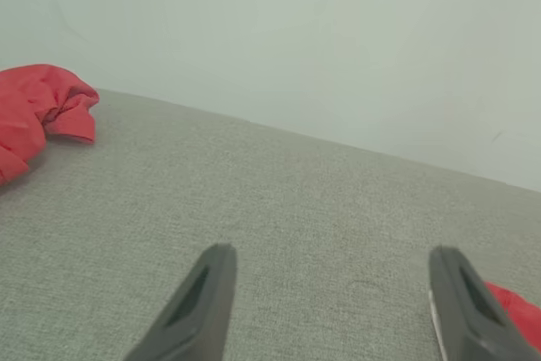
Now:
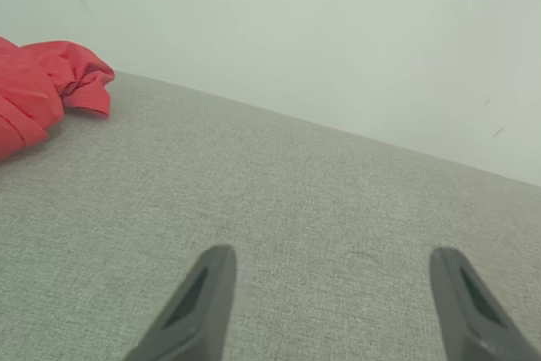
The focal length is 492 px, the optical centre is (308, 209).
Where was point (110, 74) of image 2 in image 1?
[94, 97]
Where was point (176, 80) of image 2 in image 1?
[165, 95]
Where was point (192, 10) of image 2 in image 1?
[179, 23]
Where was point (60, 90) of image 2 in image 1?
[41, 117]
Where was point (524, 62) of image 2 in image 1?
[521, 64]
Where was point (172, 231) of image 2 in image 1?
[165, 268]
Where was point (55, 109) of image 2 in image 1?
[36, 139]
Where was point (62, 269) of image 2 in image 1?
[47, 319]
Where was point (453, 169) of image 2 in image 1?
[455, 180]
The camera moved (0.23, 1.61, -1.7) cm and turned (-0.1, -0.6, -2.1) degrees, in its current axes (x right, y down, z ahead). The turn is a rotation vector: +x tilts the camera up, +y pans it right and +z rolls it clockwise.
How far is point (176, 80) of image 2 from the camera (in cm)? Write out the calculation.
In image 1: (165, 95)
Lens distortion: small
With the camera's turn undone = (165, 95) rotated by (0.1, 0.6, 2.1) degrees = (175, 89)
Disparity in y = 89 - 80 = 9 px, too small to triangulate
Depth ≈ 67.0 cm
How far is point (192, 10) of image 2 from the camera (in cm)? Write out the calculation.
In image 1: (179, 23)
Lens distortion: small
With the camera's turn undone = (179, 23) rotated by (0.1, 0.6, 2.1) degrees = (191, 18)
Disparity in y = 18 - 10 = 8 px, too small to triangulate
Depth ≈ 62.5 cm
